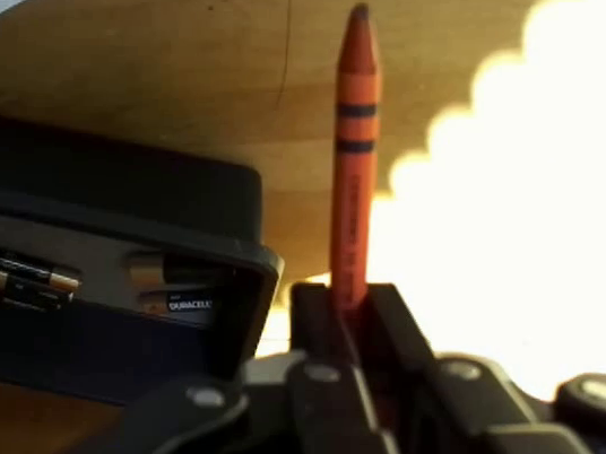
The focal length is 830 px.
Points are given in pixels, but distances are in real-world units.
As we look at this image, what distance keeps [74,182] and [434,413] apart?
19.5 centimetres

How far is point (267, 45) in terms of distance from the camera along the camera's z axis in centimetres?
27.1

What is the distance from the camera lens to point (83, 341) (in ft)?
1.372

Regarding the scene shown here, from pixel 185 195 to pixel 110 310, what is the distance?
0.503 feet

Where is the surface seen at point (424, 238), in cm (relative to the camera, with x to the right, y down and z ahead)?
(5.0, 0.5, 35.6)

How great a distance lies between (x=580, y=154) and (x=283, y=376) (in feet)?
0.656

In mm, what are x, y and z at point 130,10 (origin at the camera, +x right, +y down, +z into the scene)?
(-56, -70, 263)

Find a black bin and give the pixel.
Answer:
(71,173)

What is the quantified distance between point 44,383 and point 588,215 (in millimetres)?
265

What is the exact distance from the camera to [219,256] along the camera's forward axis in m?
0.282

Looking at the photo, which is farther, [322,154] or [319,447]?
[322,154]

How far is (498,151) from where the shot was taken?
0.305m

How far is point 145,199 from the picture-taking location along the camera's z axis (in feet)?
0.942

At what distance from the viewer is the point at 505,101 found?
0.283m

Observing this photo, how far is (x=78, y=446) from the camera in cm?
10.6

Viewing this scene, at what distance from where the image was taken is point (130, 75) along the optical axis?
28.8cm

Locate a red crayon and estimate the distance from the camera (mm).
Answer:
[355,159], 151 mm

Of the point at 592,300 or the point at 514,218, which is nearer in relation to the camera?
the point at 514,218

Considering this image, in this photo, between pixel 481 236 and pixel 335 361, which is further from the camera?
pixel 481 236
